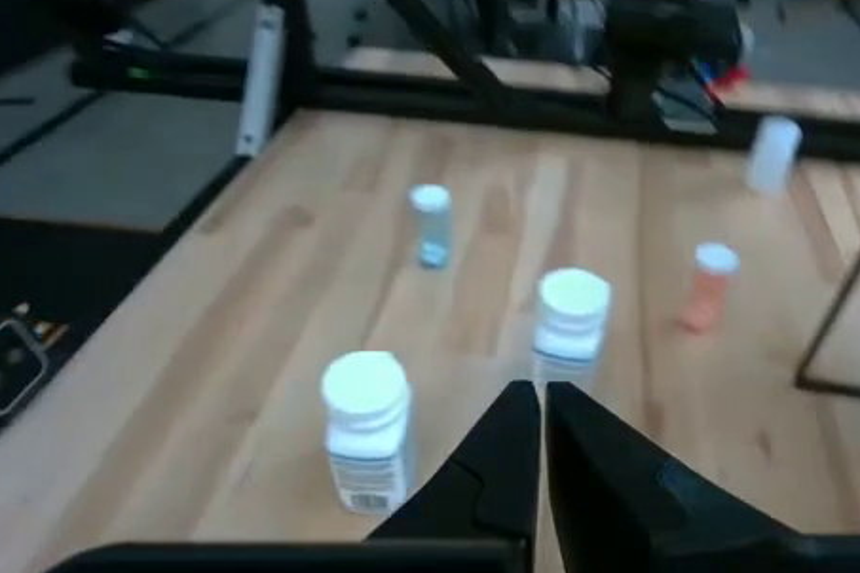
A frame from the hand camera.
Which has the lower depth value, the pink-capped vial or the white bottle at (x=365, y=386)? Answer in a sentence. It's the white bottle.
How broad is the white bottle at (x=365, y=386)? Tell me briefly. Close to 3.8 cm.
